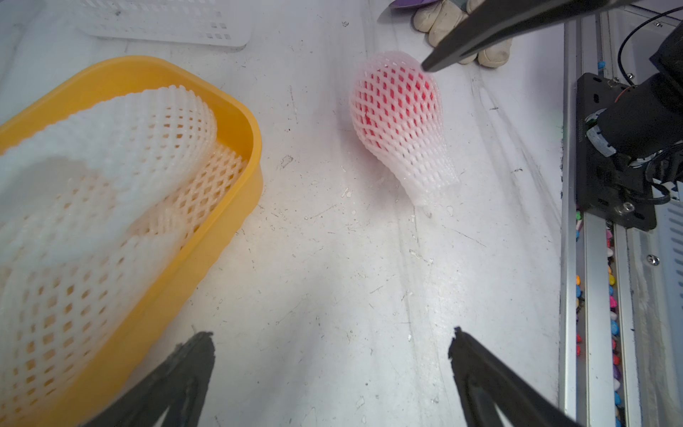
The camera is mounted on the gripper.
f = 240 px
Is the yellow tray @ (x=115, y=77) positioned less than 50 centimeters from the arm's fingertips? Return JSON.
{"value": true}
